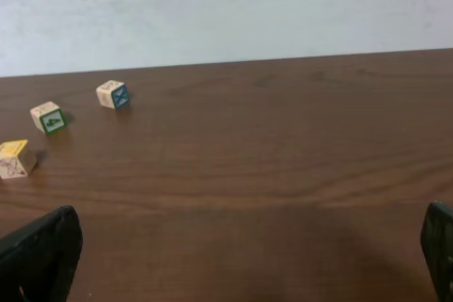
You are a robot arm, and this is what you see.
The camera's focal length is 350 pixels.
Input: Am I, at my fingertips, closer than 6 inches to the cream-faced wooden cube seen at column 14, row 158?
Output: no
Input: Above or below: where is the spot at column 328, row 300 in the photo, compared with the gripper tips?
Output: below
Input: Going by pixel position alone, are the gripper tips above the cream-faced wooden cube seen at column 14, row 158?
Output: no
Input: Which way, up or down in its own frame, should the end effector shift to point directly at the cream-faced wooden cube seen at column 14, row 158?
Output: down
